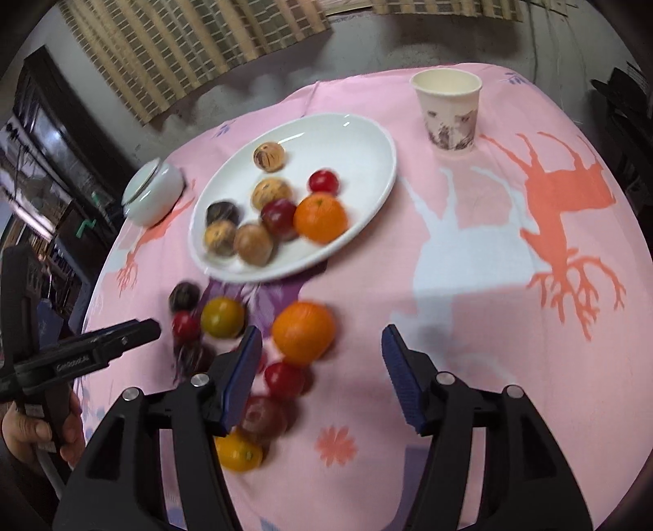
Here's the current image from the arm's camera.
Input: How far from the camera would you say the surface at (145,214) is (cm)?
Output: The camera is 36.5 centimeters from the surface at (145,214).
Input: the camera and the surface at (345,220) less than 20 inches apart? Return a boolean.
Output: True
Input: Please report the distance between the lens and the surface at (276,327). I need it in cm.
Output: 16.8 centimeters or so.
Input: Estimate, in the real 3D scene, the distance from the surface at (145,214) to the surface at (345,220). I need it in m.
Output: It's about 0.380 meters.
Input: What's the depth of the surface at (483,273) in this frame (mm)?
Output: I'd estimate 163 millimeters.
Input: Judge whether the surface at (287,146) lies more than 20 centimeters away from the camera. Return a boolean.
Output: True
